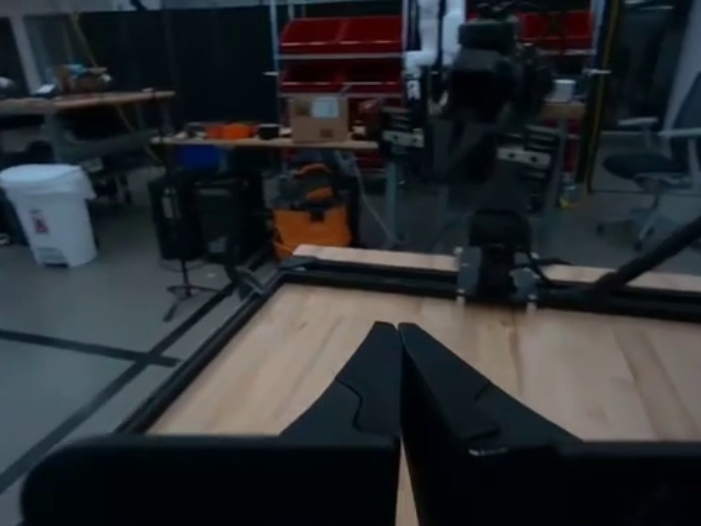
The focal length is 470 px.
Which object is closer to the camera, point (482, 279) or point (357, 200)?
point (482, 279)

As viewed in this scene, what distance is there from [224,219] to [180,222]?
334 millimetres

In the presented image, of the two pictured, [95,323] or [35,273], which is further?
[35,273]

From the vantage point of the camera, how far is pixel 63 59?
4.383m

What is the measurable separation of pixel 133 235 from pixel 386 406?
4.594 meters

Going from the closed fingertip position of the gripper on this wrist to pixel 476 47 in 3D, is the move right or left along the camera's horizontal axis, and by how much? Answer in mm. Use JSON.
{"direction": "right", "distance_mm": 112}

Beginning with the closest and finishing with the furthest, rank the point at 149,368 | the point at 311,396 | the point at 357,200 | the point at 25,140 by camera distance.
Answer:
the point at 311,396
the point at 149,368
the point at 357,200
the point at 25,140

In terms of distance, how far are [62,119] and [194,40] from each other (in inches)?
55.04

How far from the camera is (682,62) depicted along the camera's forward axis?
4.155m

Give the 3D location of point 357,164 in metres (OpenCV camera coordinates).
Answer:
(0.056, -0.818, 3.950)

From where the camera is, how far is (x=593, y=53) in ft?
13.869

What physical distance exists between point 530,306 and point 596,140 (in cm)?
416.6

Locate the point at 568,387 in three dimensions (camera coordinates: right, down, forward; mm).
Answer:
(271, 155, 575)

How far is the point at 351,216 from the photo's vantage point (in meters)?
3.373

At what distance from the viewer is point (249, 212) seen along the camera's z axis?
3.528 meters

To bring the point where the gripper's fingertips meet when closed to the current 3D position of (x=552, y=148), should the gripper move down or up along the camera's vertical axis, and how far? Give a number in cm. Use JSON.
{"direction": "up", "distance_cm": 13.1}

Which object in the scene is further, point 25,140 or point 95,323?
point 25,140

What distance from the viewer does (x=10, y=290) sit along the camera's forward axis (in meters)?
3.327

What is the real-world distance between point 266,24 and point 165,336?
3344 millimetres

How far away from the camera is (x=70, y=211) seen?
3580 mm

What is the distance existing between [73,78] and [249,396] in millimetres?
4613

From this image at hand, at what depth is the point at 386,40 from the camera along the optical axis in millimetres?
4515

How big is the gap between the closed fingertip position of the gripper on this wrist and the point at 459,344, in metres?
0.592

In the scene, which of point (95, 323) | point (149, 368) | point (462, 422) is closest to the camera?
point (462, 422)

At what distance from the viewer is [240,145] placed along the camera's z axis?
3.409 meters

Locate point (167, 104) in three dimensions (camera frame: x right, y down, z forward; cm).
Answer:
(-171.0, -147.9, 445.3)

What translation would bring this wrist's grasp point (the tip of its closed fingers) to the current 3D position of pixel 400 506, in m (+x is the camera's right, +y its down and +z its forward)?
(0.033, 0.200, 0.313)
